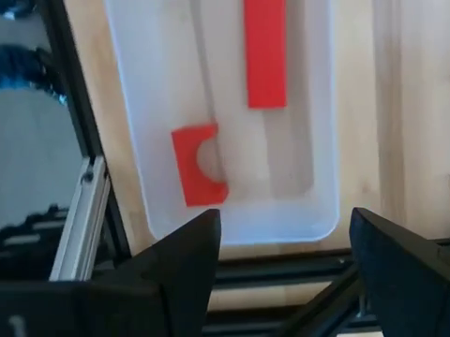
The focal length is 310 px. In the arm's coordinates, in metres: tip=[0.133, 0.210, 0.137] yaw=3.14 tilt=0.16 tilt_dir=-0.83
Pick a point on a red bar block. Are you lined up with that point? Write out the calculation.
Red bar block: at (271, 71)
Spot straight below the gripper: (289, 148)
Error right in the picture ≈ -0.015 m
Error up in the picture ≈ 0.061 m
Picture right, in the arm's axes = (cos(yaw), sin(yaw)) = (cos(3.14), sin(3.14)) = (-1.000, 0.002)
Picture up, in the arm's axes = (-sin(yaw), cos(yaw)) = (-0.002, -1.000)
Move = error right · picture right + error up · picture up = -0.015 · (-1.000, 0.002) + 0.061 · (-0.002, -1.000) = (0.015, -0.061) m
Target = tip + move = (0.133, 0.210) + (0.015, -0.061) = (0.148, 0.149) m
Length of the move = √(0.015² + (-0.061)²) = 0.063 m
Lined up (within 0.02 m)? 0.063 ≥ 0.02, so no
